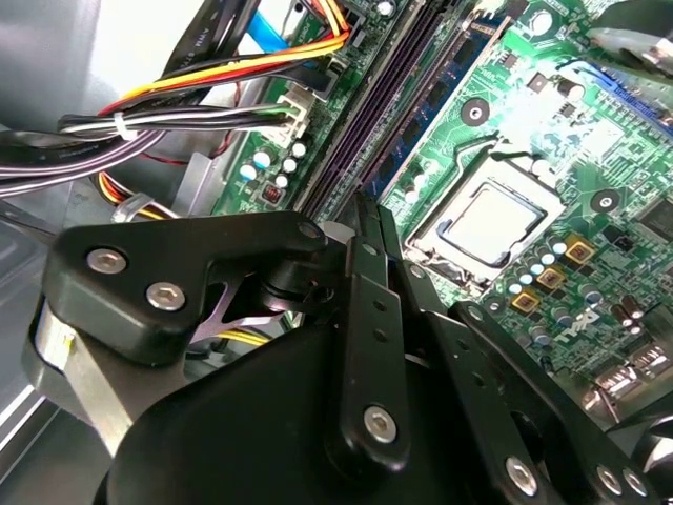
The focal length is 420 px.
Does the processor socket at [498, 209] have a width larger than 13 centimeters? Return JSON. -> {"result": false}
